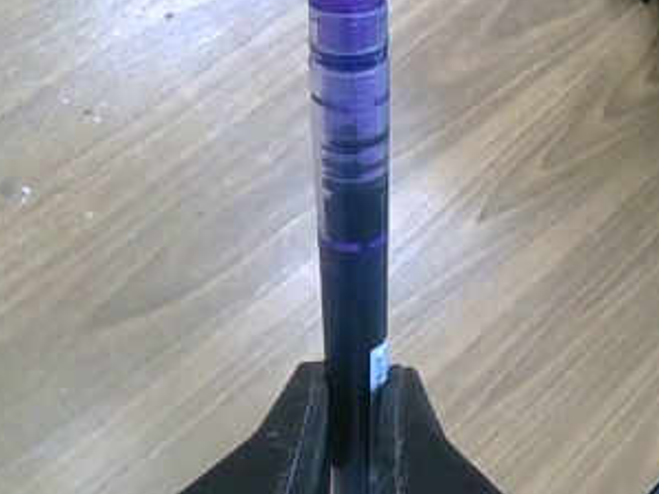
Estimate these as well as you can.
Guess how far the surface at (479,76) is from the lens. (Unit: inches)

15.6 in

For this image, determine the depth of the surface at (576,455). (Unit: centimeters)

42.8 cm

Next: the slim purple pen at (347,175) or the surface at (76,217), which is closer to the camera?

the slim purple pen at (347,175)

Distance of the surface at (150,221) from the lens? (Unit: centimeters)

33.8 cm

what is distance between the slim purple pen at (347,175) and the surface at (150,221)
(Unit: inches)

9.4 in

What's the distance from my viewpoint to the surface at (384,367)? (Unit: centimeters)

13.1 cm

